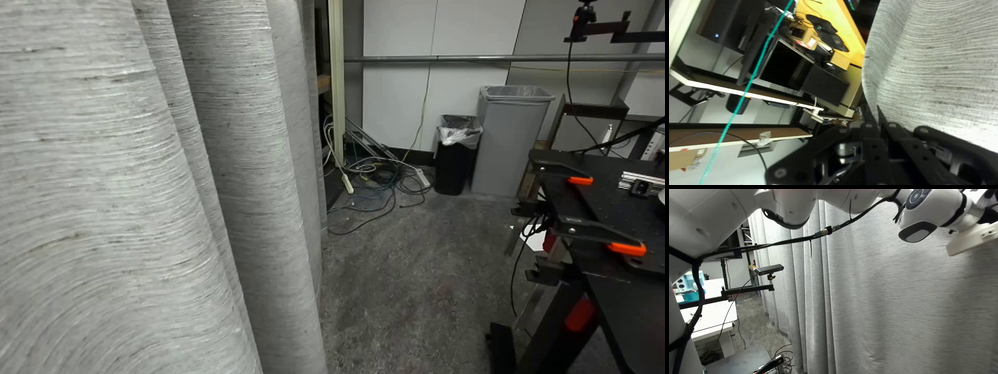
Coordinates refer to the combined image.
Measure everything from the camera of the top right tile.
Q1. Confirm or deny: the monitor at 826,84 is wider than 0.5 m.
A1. no

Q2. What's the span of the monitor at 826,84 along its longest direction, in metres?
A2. 0.57 m

